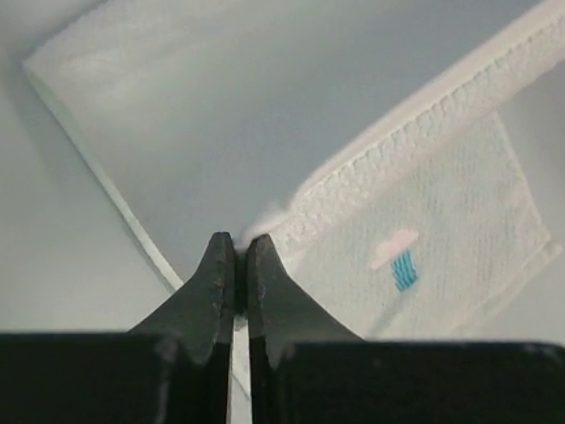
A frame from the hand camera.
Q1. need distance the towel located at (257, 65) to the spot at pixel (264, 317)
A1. 21.5 cm

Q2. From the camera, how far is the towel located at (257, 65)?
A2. 27.8 cm

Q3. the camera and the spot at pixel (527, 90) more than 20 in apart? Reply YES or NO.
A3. NO

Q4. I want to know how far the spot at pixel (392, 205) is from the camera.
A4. 31.9 cm

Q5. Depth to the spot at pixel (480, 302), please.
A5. 35.7 cm

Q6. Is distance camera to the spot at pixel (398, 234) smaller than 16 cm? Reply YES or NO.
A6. NO

